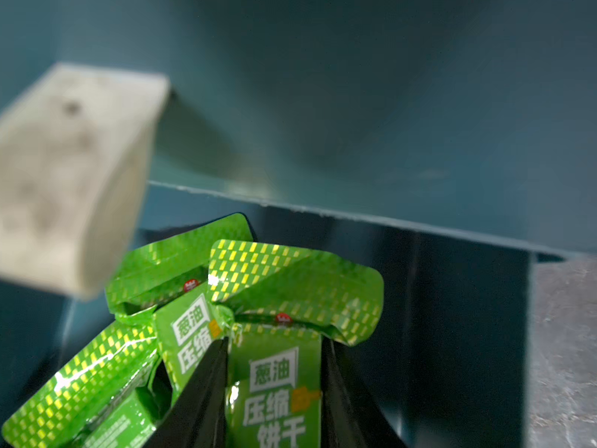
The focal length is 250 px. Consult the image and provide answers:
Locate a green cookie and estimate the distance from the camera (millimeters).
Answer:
[275,407], 73 millimeters

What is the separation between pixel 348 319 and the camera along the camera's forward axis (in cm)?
8.5

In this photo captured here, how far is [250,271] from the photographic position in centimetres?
8.7

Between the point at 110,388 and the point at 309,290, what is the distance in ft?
0.329

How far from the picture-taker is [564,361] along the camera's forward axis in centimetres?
21.0

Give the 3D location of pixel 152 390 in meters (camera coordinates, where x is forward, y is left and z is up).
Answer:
(0.105, 0.064, -0.068)

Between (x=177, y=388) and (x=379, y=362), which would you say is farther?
(x=379, y=362)

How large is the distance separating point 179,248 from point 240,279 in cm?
4.9

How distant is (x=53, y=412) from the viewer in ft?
0.316

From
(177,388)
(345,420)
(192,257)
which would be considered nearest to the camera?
(345,420)

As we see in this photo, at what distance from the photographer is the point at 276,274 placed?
0.286 feet

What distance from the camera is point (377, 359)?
0.135 meters

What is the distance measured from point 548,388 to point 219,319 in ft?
0.825

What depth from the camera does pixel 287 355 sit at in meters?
0.077

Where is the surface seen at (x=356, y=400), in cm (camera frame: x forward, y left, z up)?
(7.0, -1.5, -4.4)

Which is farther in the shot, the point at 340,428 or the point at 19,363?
the point at 19,363

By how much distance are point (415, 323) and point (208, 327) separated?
0.334 feet

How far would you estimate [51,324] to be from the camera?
0.399ft
